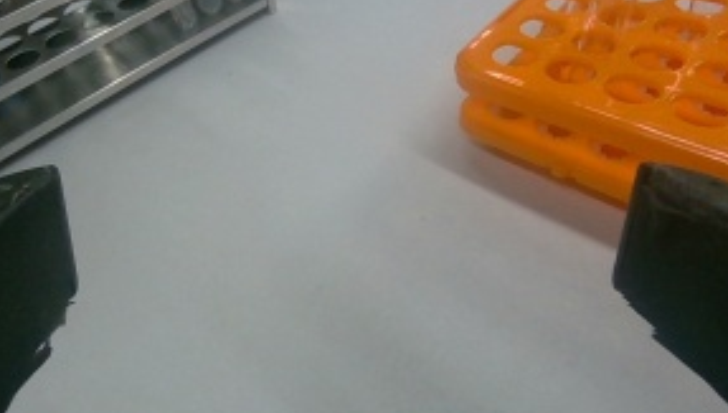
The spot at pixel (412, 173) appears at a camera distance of 25.3 cm.
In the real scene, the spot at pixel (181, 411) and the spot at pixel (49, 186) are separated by 13.8 cm, point to point.
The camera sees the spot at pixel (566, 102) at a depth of 20.6 cm.
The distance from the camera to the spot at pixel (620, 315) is 20.0 cm.
